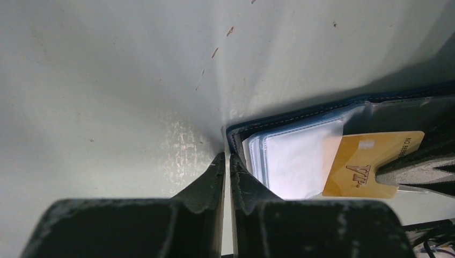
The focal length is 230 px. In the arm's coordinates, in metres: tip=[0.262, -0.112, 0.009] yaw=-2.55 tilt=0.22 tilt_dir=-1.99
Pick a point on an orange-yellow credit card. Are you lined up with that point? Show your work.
Orange-yellow credit card: at (367, 150)
Spot straight below the gripper: (225, 155)
Offset right in the image ≈ 0.092 m
Offset up in the image ≈ 0.002 m
Image right, in the arm's axes = (cos(yaw), sin(yaw)) = (cos(-2.55), sin(-2.55)) = (-0.830, -0.558)
Image up, in the arm's axes = (-sin(yaw), cos(yaw)) = (0.558, -0.830)
Move = offset right × image right + offset up × image up = 0.092 × (-0.830, -0.558) + 0.002 × (0.558, -0.830) = (-0.075, -0.053) m
Goal = tip + move = (0.262, -0.112) + (-0.075, -0.053) = (0.187, -0.165) m
Length of the move = √((-0.075)² + (-0.053)²) = 0.092 m
Lined up (within 0.02 m)? 0.092 ≥ 0.02, so no
